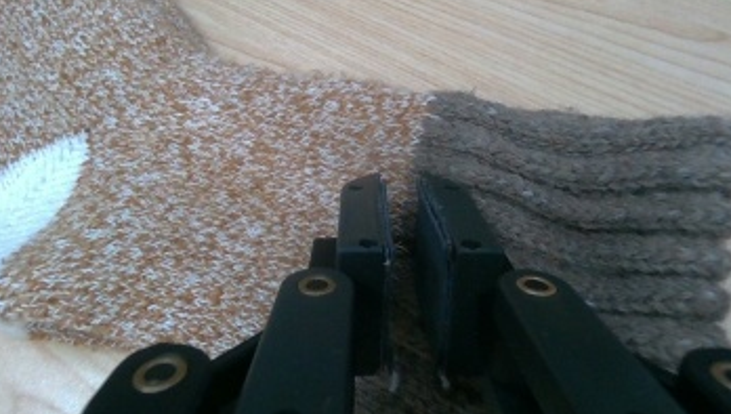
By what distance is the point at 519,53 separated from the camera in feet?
0.536

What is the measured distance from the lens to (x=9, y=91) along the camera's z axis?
15.0 centimetres

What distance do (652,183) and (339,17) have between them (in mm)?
125

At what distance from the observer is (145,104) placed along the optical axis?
14.0 cm

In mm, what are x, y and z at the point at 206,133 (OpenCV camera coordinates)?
(-47, -22, 132)

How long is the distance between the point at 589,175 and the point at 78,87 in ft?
0.513

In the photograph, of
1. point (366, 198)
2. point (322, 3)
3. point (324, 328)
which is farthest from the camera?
point (322, 3)

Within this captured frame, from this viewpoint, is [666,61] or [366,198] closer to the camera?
[366,198]

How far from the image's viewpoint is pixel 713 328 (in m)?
0.094

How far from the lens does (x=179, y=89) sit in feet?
0.470

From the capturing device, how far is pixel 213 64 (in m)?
0.152

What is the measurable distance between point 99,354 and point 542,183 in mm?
108

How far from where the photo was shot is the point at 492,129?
0.125 m

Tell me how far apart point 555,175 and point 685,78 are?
0.271 feet

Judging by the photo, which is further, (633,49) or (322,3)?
(322,3)

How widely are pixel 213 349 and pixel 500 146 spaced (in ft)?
0.278

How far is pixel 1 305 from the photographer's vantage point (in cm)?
10.2

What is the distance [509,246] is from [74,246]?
102 millimetres

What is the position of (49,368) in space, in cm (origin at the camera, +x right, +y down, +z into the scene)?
(-7.8, 4.0, 11.1)

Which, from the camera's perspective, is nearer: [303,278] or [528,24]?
[303,278]

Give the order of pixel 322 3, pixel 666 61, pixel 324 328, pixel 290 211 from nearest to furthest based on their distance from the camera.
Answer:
pixel 324 328, pixel 290 211, pixel 666 61, pixel 322 3

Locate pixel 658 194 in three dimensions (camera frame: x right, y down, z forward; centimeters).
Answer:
(6.7, -0.3, 10.5)

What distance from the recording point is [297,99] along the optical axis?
0.142 meters
